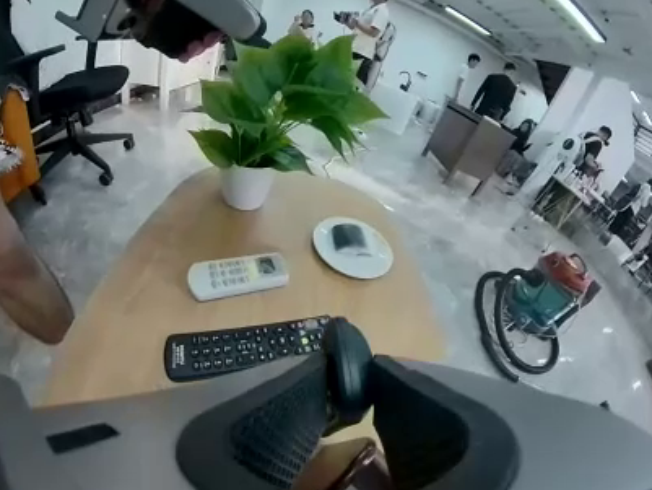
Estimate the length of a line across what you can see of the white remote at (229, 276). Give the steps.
Physical size ≈ 12.9 cm
Edge pixels: (189, 283), (286, 267)
Size in pixels = √((286 − 189)² + (283 − 267)²) = 98 px
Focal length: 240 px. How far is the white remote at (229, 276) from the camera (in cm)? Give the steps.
Distance from the camera = focal length × physical size ÷ size in pixels = 240 × 12.9 ÷ 98 = 31.6 cm
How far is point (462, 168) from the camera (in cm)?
226.8
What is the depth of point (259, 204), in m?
0.444
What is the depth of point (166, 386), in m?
0.193
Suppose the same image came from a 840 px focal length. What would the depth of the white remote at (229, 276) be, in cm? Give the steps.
Distance from the camera = focal length × physical size ÷ size in pixels = 840 × 12.9 ÷ 98 = 110.6 cm
